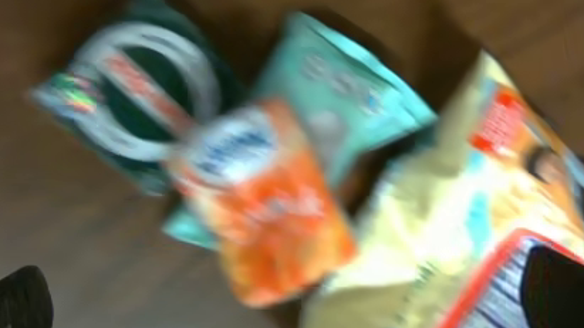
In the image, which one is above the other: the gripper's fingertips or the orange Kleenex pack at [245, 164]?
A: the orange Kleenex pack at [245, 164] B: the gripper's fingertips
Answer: A
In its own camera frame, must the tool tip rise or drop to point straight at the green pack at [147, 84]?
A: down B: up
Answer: B
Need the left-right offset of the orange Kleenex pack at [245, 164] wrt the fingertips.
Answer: Left by 0.5 inches.
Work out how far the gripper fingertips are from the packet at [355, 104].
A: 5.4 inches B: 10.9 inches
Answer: A
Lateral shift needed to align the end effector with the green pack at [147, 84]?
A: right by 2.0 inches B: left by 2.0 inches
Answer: B
